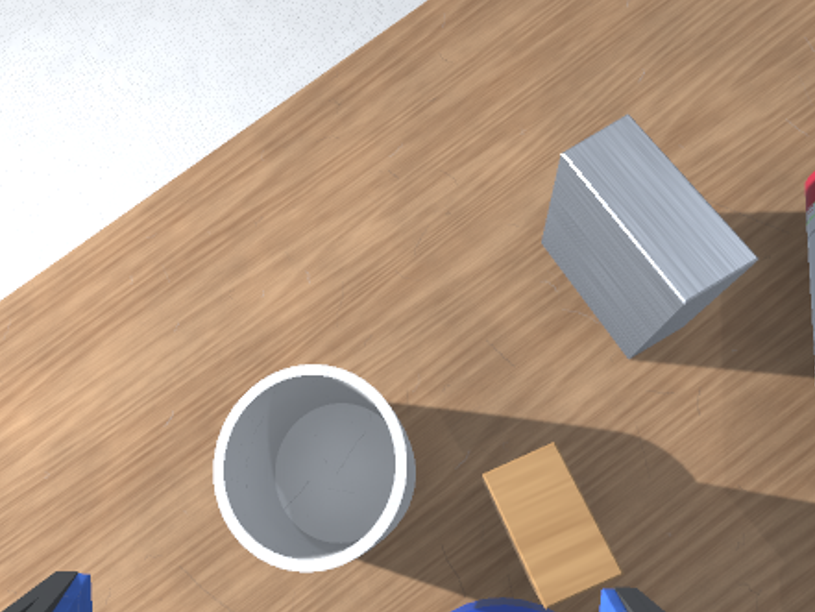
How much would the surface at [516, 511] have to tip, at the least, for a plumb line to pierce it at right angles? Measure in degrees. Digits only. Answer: 0
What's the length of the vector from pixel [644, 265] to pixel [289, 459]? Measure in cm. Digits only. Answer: 19
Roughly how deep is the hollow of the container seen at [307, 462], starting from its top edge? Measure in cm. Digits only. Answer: 6
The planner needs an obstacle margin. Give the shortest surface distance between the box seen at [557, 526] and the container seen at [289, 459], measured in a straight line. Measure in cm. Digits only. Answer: 3
